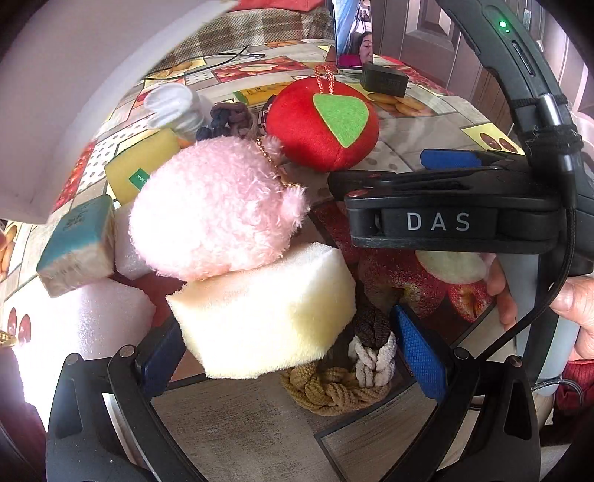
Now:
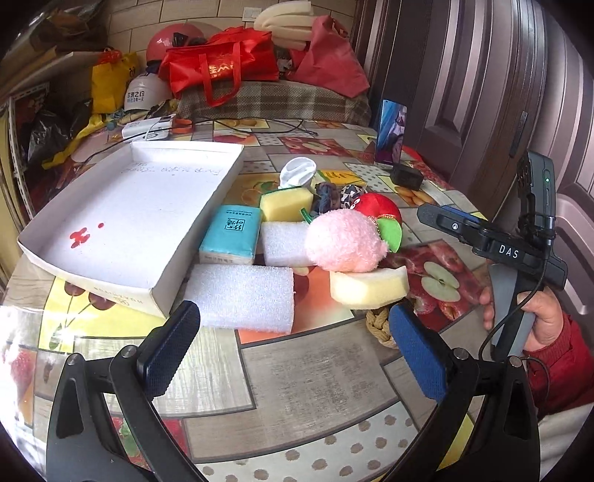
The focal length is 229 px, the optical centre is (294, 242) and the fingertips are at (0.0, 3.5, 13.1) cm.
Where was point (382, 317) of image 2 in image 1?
[303, 374]
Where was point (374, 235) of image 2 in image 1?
[257, 183]
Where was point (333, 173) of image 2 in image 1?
[259, 89]
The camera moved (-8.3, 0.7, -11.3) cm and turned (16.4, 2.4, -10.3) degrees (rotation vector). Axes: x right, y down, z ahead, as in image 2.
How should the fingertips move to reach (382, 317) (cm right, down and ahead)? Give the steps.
In image 1: (303, 374)
Lens distortion: large, but it mostly cancels out here
With the camera's turn undone = (303, 374) rotated by (-16.4, -2.4, 10.3) degrees = (258, 480)
Shift in y = 480 - 317 = 163 px
Pixels from centre = 480 - 242 = 238 px
Depth = (focal length · move down - pixels from centre · move ahead) / shift = (229 · 0.7 - 238 · (-11.3)) / 163 = (160.3 - (-2689.4)) / 163 = 2849.7 / 163 = 17.5 cm
Right of the camera ≈ 7.4 cm
Down from the camera ≈ 6.3 cm
From the fingertips = (right, down, depth) - fingertips = (7.4, 6.3, 17.5) - (0.0, 3.5, 13.1) = (7.4, 2.8, 4.4) cm
Between the fingers? no
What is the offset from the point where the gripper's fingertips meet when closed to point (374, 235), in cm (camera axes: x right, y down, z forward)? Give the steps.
In image 1: (257, 183)
Lens distortion: small
With the camera's turn undone = (257, 183) rotated by (-16.4, -2.4, 10.3) degrees = (254, 243)
Shift in x = 254 - 374 = -120 px
Pixels from centre = 254 - 294 = -40 px
Depth = (focal length · move right - pixels from centre · move ahead) / shift = (229 · (-8.3) - (-40) · (-11.3)) / (-120) = (-1900.7 - 452) / (-120) = -2352.7 / (-120) = 19.6 cm
Right of the camera ≈ 7.2 cm
Down from the camera ≈ -0.7 cm
From the fingertips = (right, down, depth) - fingertips = (7.2, -0.7, 19.6) - (0.0, 3.5, 13.1) = (7.2, -4.2, 6.5) cm
Between the fingers? no
